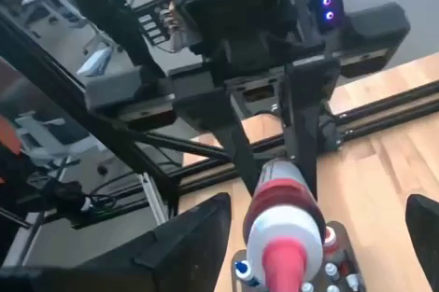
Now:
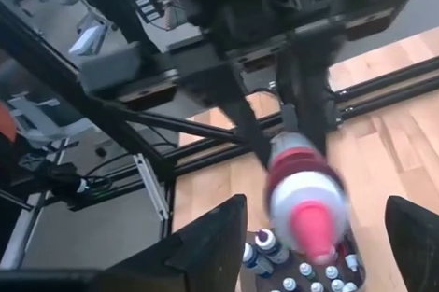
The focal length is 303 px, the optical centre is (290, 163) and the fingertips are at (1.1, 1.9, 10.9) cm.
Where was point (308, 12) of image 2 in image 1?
[305, 48]
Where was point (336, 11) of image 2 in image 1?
[332, 49]
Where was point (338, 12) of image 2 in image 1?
[334, 49]
